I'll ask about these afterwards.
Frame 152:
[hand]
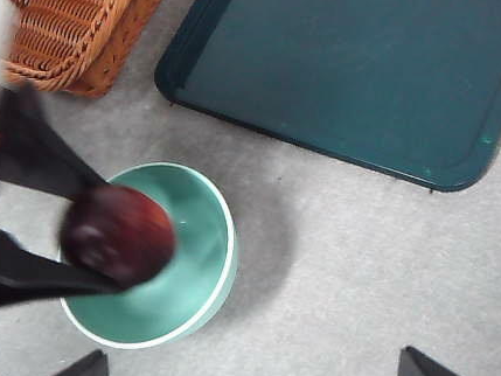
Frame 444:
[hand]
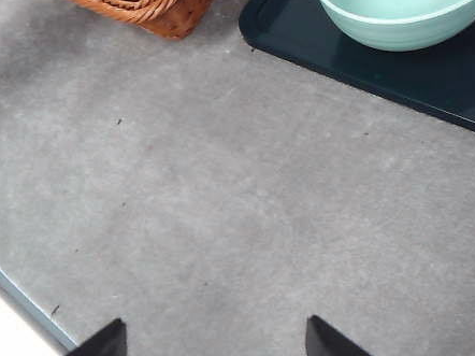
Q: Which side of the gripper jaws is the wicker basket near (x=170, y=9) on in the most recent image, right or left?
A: left
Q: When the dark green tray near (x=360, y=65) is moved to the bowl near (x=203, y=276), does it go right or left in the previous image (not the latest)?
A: left
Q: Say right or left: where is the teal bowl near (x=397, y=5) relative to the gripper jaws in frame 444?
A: right
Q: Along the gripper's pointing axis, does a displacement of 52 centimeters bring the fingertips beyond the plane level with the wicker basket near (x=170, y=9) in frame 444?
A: yep
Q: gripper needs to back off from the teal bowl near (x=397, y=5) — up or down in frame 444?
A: down
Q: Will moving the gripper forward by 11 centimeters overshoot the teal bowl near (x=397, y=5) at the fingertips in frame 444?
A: nope
